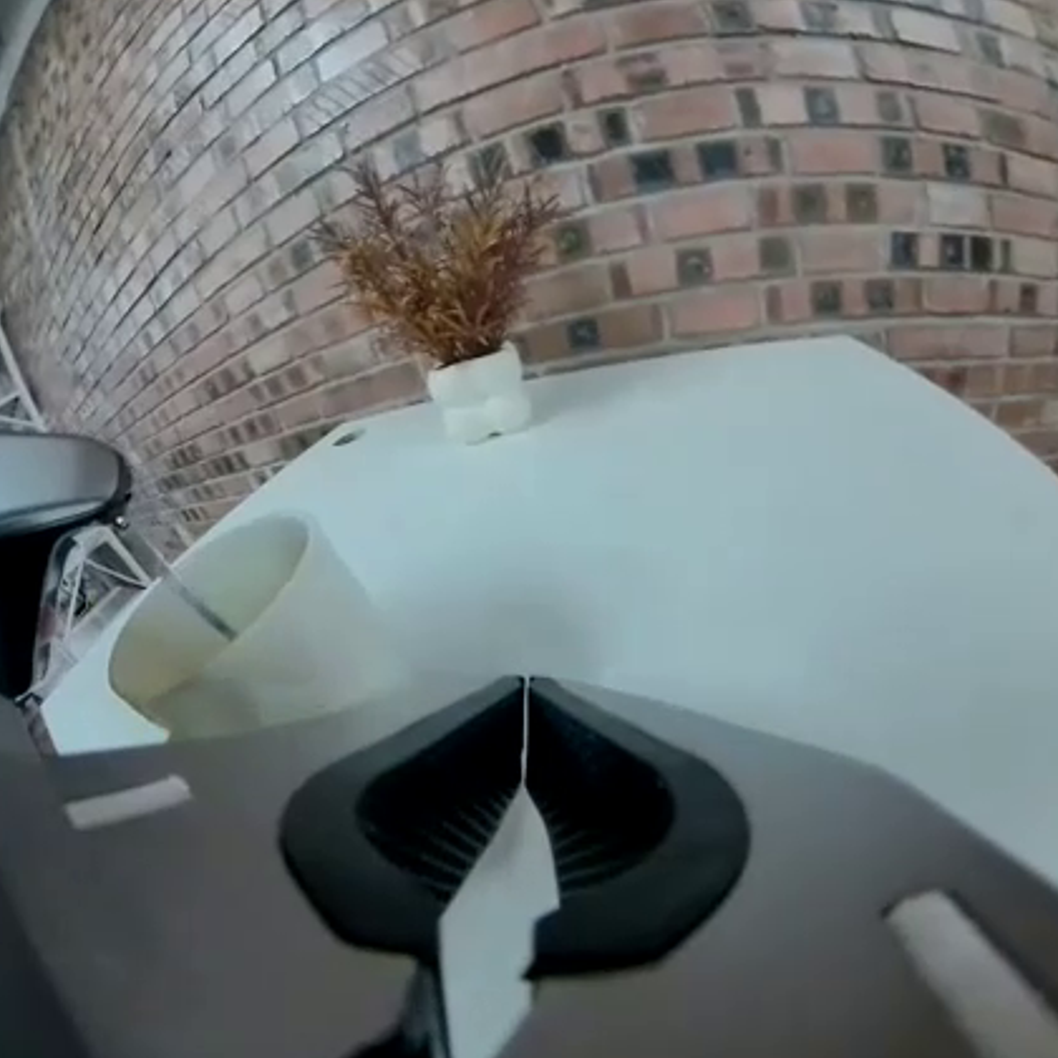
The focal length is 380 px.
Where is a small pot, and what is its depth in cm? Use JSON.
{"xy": [479, 396], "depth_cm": 34.8}
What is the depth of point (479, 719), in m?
0.086
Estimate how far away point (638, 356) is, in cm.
48.1
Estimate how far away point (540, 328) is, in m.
0.488
